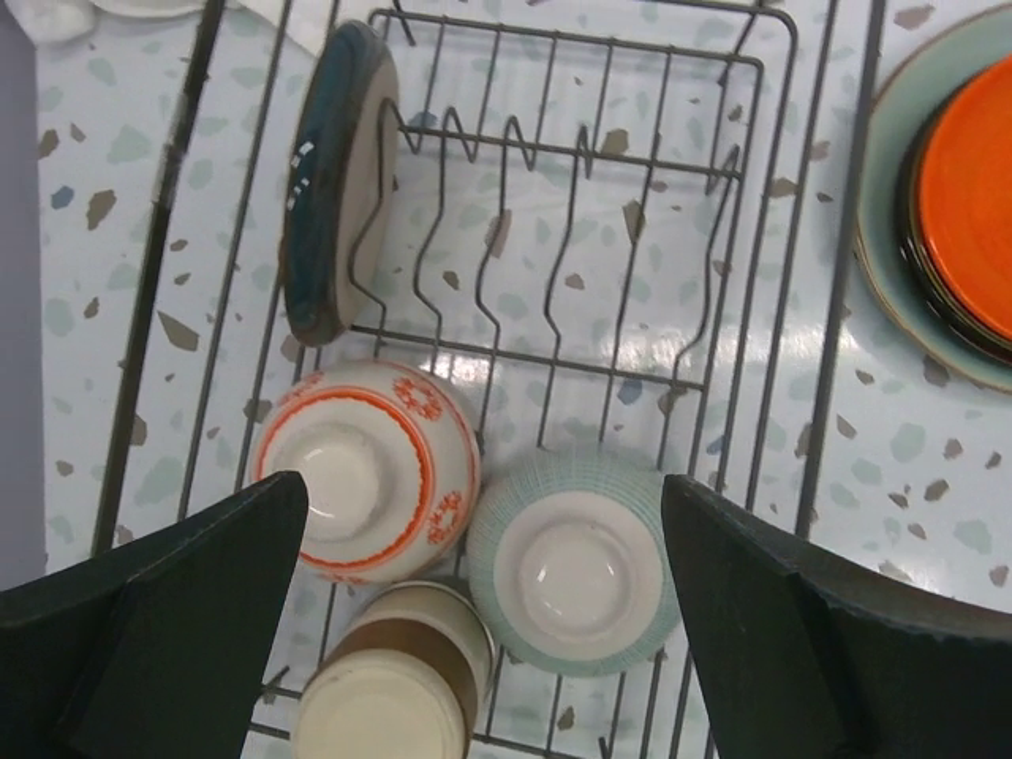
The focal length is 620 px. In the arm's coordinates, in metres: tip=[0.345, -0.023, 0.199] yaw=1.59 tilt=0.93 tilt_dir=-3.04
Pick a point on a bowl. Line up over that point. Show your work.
Bowl: at (377, 438)
Going straight down, the gripper lands at: (527, 463)
Gap right in the picture ~ -0.062 m
Gap up in the picture ~ 0.011 m
Picture right, in the arm's axes = (cos(yaw), sin(yaw)) = (cos(1.59), sin(1.59)) = (-0.019, 1.000)
Picture up, in the arm's axes = (-sin(yaw), cos(yaw)) = (-1.000, -0.019)
Move = gap right * picture right + gap up * picture up = -0.062 * (-0.019, 1.000) + 0.011 * (-1.000, -0.019) = (-0.010, -0.062) m
Goal = tip + move = (0.345, -0.023) + (-0.010, -0.062) = (0.335, -0.085) m
Length of the move = sqrt((-0.010)**2 + (-0.062)**2) = 0.063 m
Already lined up (within 0.02 m)? 0.063 >= 0.02, so no
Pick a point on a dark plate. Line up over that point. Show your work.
Dark plate: at (345, 135)
Going straight down, the gripper lands at: (527, 463)
Gap right in the picture ~ -0.059 m
Gap up in the picture ~ 0.119 m
Picture right, in the arm's axes = (cos(yaw), sin(yaw)) = (cos(1.59), sin(1.59)) = (-0.019, 1.000)
Picture up, in the arm's axes = (-sin(yaw), cos(yaw)) = (-1.000, -0.019)
Move = gap right * picture right + gap up * picture up = -0.059 * (-0.019, 1.000) + 0.119 * (-1.000, -0.019) = (-0.118, -0.061) m
Goal = tip + move = (0.345, -0.023) + (-0.118, -0.061) = (0.227, -0.084) m
Length of the move = sqrt((-0.118)**2 + (-0.061)**2) = 0.133 m
Already lined up (within 0.02 m)? 0.133 >= 0.02, so no
